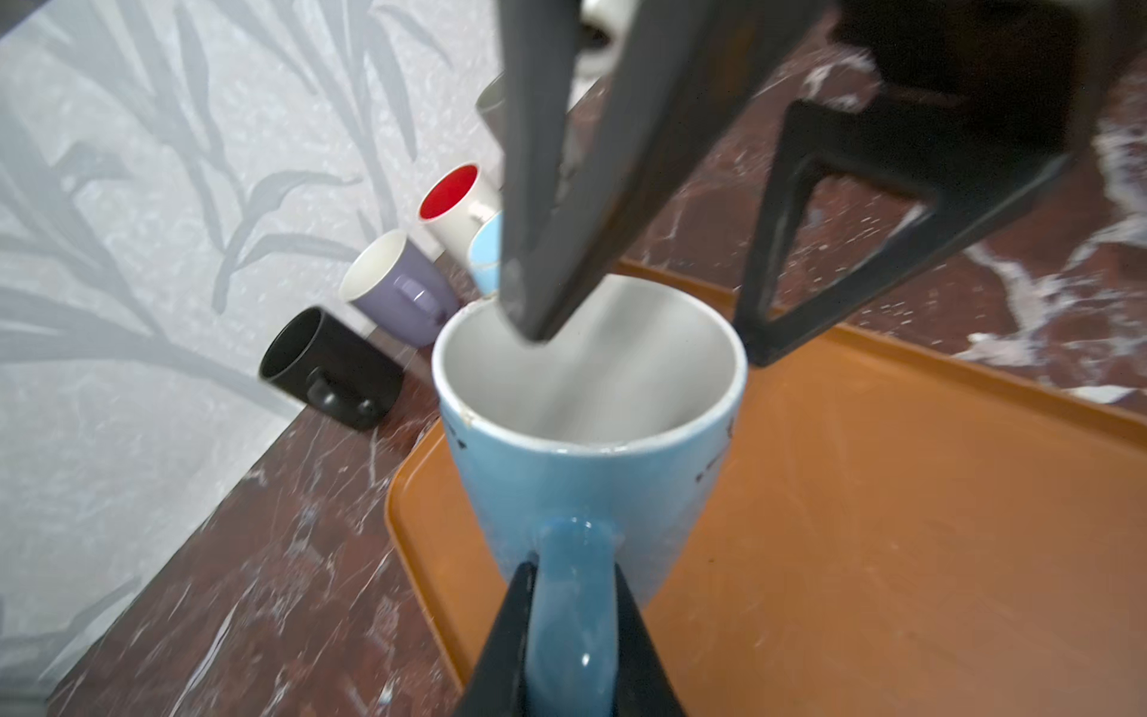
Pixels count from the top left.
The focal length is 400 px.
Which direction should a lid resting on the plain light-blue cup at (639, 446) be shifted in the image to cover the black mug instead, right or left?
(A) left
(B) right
A
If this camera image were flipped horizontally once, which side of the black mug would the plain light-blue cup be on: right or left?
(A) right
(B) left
B
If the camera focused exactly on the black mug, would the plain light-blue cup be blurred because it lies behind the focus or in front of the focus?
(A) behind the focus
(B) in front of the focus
B
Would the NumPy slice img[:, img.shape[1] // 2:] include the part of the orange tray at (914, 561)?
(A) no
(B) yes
B
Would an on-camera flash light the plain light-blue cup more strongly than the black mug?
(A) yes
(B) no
A
